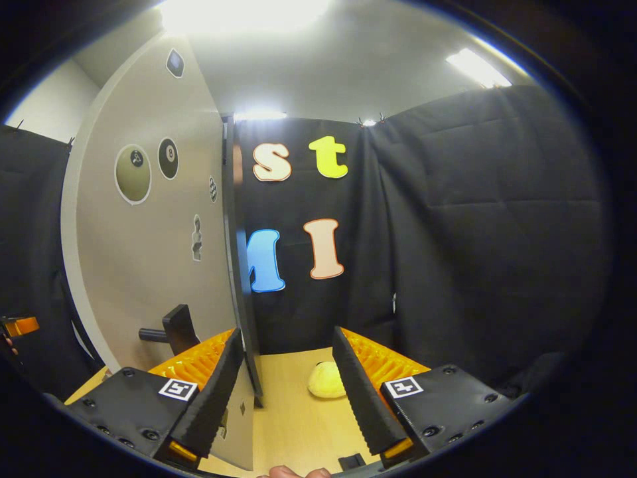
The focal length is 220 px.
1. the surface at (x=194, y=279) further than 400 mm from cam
no
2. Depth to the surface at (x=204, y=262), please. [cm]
26.2 cm
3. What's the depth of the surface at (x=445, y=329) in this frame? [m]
0.668 m
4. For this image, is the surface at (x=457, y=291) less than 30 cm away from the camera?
no
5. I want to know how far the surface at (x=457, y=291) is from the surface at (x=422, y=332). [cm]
24.6 cm
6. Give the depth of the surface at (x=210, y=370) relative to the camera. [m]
0.078 m
